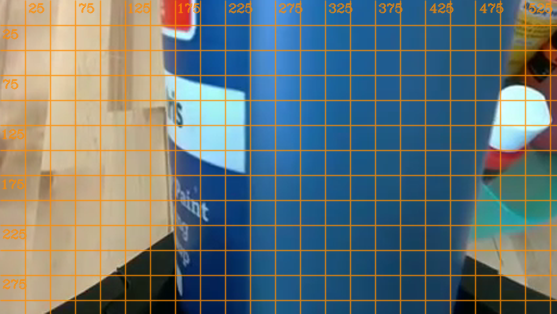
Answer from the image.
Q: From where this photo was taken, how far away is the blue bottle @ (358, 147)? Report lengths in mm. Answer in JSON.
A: {"value_mm": 49}
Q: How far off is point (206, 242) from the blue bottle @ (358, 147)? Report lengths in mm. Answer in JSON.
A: {"value_mm": 26}
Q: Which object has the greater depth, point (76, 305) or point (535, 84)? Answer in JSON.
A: {"value": "point (535, 84)"}
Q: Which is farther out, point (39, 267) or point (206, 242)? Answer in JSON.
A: {"value": "point (39, 267)"}
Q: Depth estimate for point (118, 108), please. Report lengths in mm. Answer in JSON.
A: {"value_mm": 309}
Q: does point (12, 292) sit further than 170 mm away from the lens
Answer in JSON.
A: {"value": true}
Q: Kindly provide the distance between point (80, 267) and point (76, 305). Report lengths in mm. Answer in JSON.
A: {"value_mm": 219}
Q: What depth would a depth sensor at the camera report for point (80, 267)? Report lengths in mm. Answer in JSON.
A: {"value_mm": 255}
